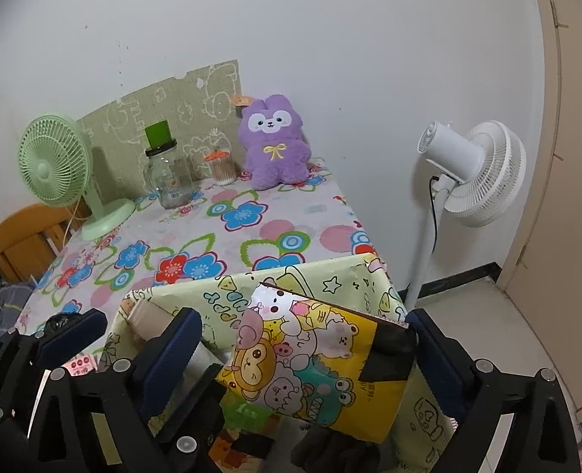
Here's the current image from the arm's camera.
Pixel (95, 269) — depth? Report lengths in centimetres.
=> 38.4 cm
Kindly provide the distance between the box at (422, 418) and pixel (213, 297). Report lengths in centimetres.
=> 15.1 cm
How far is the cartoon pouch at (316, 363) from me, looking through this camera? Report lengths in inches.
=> 3.6 in
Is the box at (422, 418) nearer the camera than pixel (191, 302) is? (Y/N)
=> Y
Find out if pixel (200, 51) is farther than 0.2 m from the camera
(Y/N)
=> Y
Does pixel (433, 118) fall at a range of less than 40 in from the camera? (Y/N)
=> Y
